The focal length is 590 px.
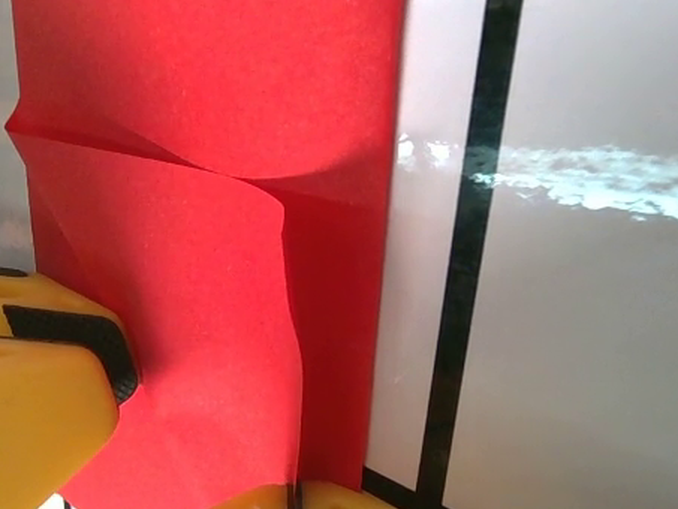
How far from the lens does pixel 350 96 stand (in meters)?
0.076

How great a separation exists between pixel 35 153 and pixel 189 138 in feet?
0.163

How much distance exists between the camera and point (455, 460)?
75 millimetres

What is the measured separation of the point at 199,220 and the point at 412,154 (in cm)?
3.9

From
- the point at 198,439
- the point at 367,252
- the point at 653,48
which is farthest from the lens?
the point at 198,439

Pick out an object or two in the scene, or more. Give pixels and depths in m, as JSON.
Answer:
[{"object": "paper", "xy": [210, 81], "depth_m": 0.089}]

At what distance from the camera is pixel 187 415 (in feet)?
0.345

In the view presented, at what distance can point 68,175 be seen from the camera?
0.116 metres

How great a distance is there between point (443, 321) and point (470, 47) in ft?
0.102

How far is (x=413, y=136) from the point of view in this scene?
0.236 feet

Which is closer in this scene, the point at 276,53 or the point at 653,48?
the point at 653,48

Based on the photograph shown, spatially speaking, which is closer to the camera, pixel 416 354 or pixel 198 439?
pixel 416 354

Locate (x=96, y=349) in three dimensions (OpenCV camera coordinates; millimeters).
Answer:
(-45, 18, 105)

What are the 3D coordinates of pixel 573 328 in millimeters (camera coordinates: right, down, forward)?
(25, 8, 64)

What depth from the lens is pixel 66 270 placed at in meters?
0.124

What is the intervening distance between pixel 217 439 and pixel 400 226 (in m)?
0.053

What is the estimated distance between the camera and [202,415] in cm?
10.2

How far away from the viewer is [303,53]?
7.9 cm
